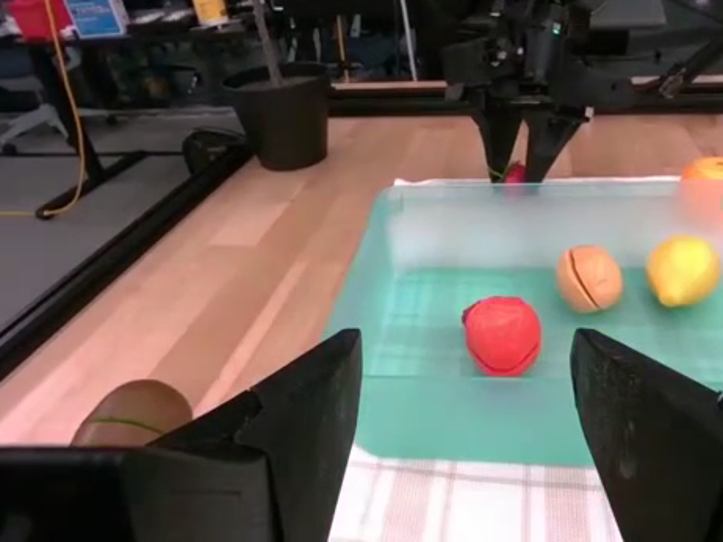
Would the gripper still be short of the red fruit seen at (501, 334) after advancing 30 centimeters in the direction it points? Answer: No
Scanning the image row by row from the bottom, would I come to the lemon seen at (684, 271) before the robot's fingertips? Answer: No.
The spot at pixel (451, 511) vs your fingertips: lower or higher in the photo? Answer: In the photo, the spot at pixel (451, 511) appears lower than the fingertips.
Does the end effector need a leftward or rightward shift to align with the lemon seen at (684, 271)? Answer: Right!
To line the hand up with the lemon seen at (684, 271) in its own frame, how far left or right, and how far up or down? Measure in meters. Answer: The in-plane displacement from the gripper axis to the lemon seen at (684, 271) amounts to 0.152 meters right and 0.056 meters down.
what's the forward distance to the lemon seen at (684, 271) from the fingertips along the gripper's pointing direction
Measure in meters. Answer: Approx. 0.199 meters.
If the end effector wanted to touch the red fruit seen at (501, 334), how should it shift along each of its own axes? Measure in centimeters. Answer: Move 3.1 centimeters right, 7.3 centimeters down and 14.8 centimeters forward.
